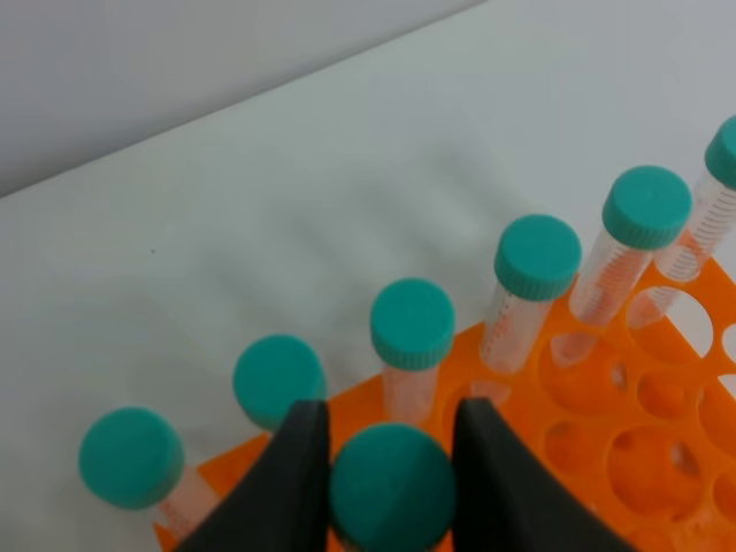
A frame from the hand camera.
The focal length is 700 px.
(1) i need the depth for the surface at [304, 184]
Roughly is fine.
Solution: ~34 centimetres
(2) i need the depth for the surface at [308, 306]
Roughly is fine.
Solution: ~30 centimetres
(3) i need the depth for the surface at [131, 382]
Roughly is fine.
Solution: ~28 centimetres
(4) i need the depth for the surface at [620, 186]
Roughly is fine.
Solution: ~19 centimetres
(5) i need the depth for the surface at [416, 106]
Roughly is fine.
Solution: ~36 centimetres
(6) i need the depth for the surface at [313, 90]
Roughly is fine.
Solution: ~37 centimetres
